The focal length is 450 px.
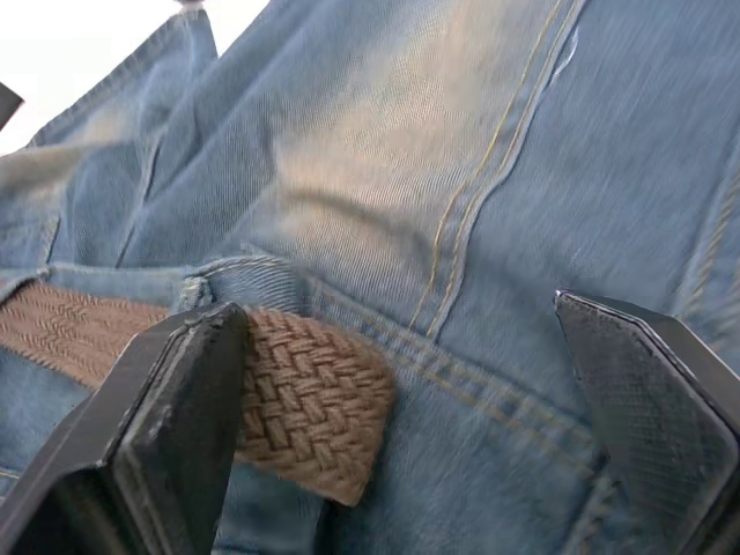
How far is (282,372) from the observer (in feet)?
0.309

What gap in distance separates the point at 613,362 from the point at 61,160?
348 millimetres

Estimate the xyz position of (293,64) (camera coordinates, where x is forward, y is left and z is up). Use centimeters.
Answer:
(21.3, 3.5, 9.9)

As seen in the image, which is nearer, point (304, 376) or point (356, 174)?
point (304, 376)

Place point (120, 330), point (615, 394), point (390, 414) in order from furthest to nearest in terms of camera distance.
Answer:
point (120, 330)
point (390, 414)
point (615, 394)

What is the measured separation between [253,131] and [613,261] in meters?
0.155

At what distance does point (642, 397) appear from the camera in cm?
7.1

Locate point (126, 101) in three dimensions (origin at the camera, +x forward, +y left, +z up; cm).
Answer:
(31.6, 16.9, 12.2)

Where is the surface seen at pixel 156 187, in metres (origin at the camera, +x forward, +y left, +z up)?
(0.224, 0.105, 0.043)

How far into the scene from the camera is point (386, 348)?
118mm

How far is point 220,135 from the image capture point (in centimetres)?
20.8

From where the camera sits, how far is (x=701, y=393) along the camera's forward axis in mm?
61

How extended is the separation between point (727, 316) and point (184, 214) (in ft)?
0.614

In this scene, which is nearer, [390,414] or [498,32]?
[390,414]

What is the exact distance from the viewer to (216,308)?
0.087 m

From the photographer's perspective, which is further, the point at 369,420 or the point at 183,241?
the point at 183,241

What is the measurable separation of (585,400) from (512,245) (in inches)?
1.55

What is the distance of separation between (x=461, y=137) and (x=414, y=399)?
0.081m

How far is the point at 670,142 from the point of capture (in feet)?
0.345

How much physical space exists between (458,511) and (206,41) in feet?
1.019

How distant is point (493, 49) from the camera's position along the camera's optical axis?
15.8 centimetres

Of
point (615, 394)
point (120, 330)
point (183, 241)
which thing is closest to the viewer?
point (615, 394)

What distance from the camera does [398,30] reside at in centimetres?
19.2
